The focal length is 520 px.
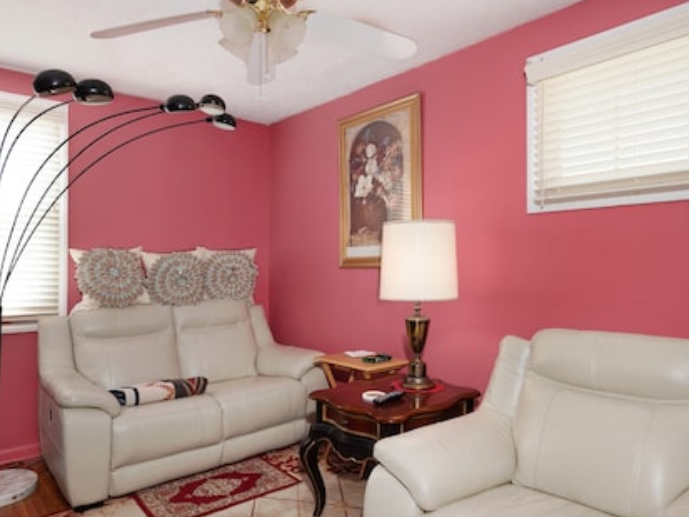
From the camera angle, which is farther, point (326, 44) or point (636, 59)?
point (326, 44)

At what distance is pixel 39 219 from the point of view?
11.2 ft

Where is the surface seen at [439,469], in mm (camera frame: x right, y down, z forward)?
(320, 711, 1750)

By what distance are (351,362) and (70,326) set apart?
1.73 meters

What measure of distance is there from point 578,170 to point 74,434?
2761 mm

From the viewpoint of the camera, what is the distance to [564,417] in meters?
1.88

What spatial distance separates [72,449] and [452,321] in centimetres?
210

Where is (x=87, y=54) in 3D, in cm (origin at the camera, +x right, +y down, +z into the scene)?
(-149, -119, 302)

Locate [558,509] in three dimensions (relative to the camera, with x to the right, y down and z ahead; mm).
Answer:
(696, 820, 1699)

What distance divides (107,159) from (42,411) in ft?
5.65

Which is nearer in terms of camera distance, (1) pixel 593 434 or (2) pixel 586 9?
(1) pixel 593 434

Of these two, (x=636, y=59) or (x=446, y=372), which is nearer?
(x=636, y=59)

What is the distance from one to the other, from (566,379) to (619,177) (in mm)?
971

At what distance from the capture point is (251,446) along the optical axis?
125 inches

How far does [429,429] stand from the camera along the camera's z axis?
1.95 m

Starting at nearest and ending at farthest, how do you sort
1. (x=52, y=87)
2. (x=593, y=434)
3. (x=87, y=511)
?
(x=593, y=434), (x=52, y=87), (x=87, y=511)

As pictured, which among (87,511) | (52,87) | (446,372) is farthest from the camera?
(446,372)

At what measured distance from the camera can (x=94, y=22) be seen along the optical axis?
8.53ft

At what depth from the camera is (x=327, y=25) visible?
1831 mm

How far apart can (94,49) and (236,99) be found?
113 centimetres

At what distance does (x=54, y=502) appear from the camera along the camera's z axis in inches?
106

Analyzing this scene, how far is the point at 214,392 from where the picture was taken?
10.4 ft

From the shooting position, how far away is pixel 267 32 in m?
1.78
